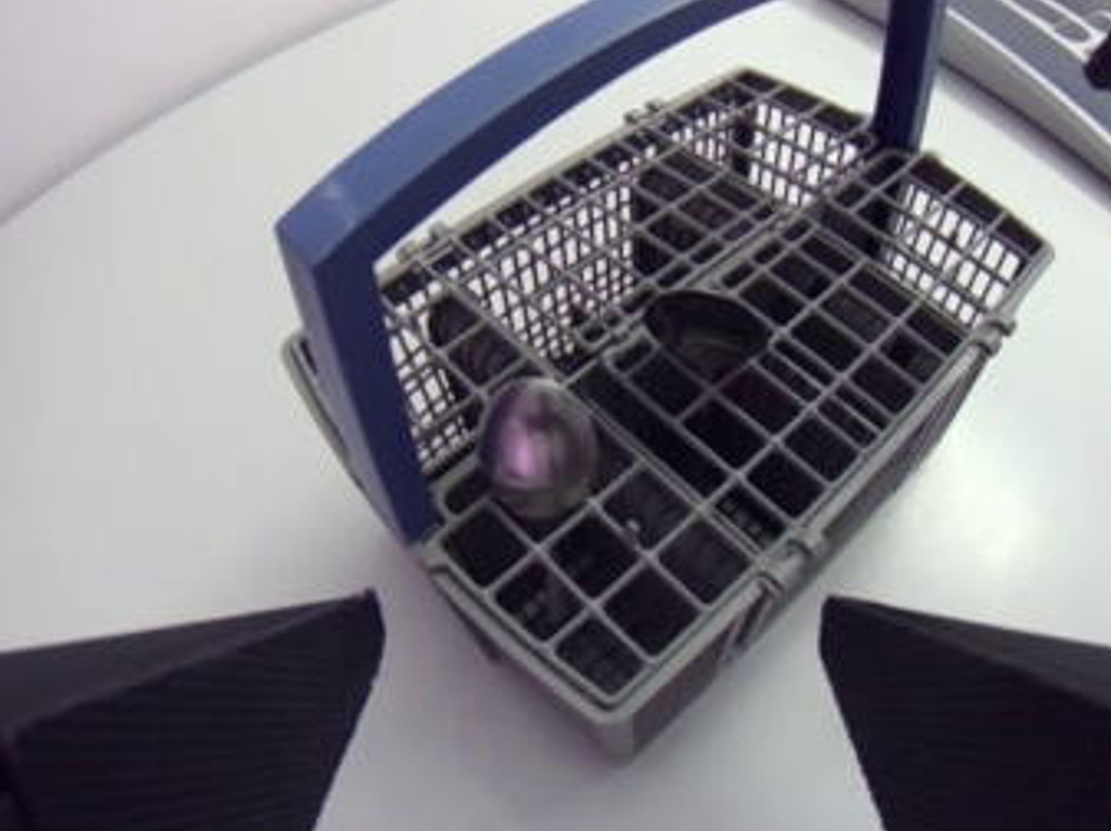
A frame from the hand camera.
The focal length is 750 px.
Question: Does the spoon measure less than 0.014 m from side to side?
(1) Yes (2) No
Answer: 2

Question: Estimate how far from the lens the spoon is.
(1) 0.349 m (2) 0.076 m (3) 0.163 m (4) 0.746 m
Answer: 3

